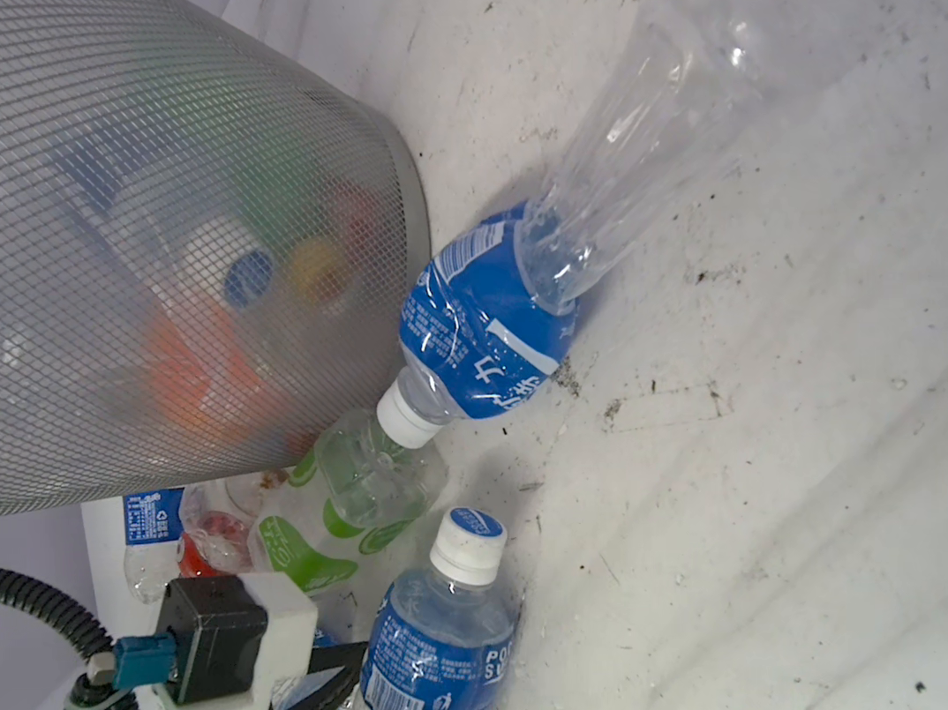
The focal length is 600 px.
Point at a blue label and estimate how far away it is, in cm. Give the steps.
Position in the image: (482, 336)
Opposite edges: (446, 247), (537, 388)
Apparent size = √((537 - 446)² + (388 - 247)²) = 168 px
True size ≈ 6.3 cm
Depth = focal length × true size / apparent size = 600 × 6.3 / 168 = 22.5 cm
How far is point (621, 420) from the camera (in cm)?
24.9
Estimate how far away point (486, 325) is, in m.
0.227
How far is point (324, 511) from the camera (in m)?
0.293
